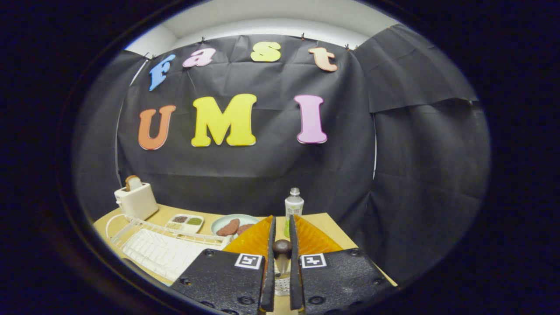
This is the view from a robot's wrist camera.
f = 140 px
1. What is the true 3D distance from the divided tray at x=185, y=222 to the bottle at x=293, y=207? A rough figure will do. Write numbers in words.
Four hundred sixty-six millimetres.
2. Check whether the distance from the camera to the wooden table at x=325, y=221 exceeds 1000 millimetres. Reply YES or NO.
NO.
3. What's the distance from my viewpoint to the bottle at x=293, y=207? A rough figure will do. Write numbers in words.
Three hundred ninety-eight millimetres.
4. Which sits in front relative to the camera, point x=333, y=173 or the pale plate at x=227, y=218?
The pale plate at x=227, y=218.
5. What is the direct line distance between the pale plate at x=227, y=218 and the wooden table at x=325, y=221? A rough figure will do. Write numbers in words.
Four hundred twenty-three millimetres.
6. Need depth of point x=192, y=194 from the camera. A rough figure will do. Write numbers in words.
Six hundred twenty-four millimetres.
